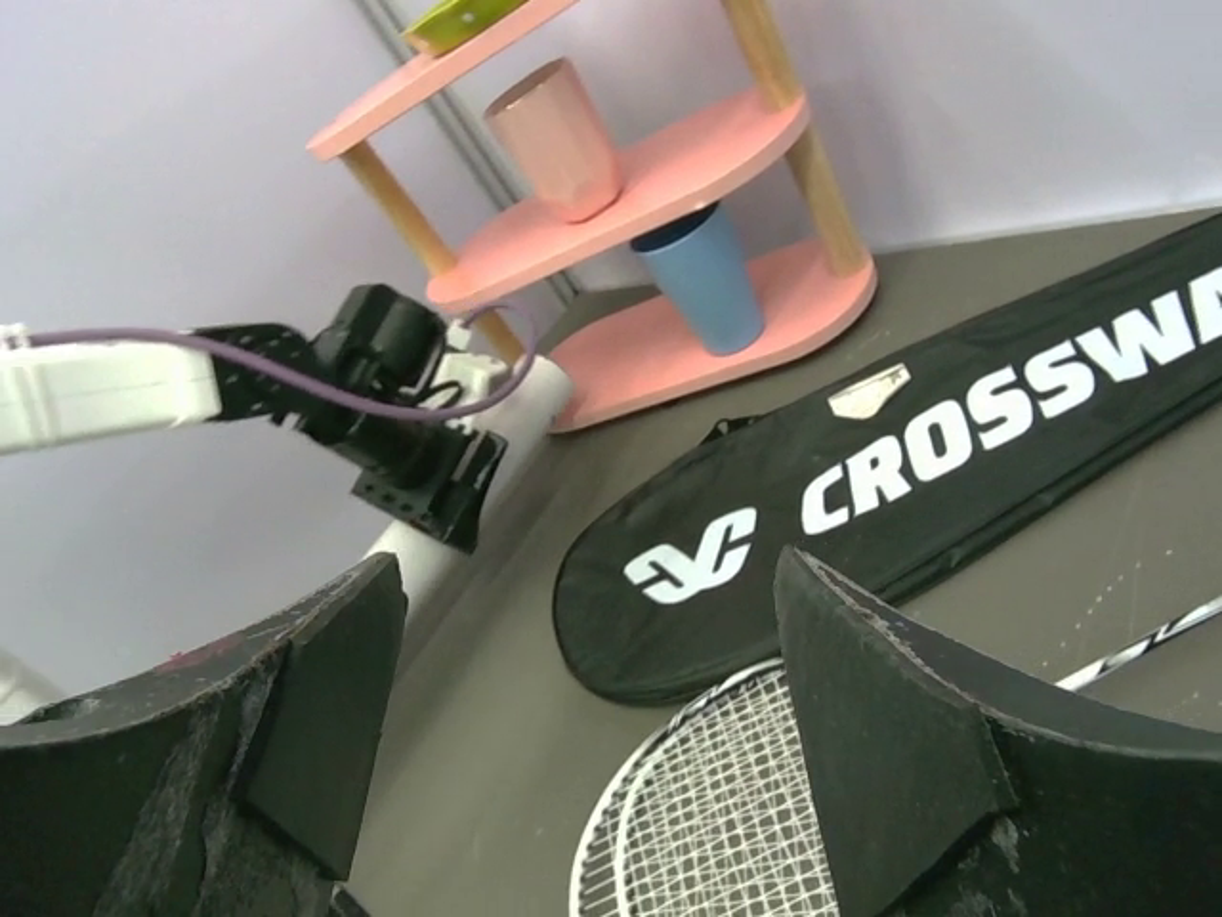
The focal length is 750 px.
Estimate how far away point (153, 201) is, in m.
0.727
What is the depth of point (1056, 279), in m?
0.579
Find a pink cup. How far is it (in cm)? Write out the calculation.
Pixel: (558, 136)
Edges: (521, 171), (602, 121)
Size in pixels = √((602 - 521)² + (171 - 121)²) = 95 px
Actual size ≈ 7.7 cm
Distance from the camera = focal length × actual size / size in pixels = 750 × 7.7 / 95 = 60.8 cm
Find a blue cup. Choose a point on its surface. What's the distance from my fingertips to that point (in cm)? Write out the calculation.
Where the fingertips would meet: at (591, 566), depth ≈ 14.9 cm
Blue cup: at (701, 277), depth ≈ 63.6 cm
Ahead = object depth - fingertip depth = 63.6 - 14.9 = 48.7 cm
Right of the fingertips ≈ 8.1 cm
Down from the fingertips ≈ -17.9 cm
Total distance = √(ahead² + right² + down²) = √(48.7² + 8.1² + (-17.9)²) = 52.5 cm
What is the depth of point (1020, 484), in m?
0.462
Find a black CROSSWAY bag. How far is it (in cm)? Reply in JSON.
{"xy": [917, 478], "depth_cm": 51.2}
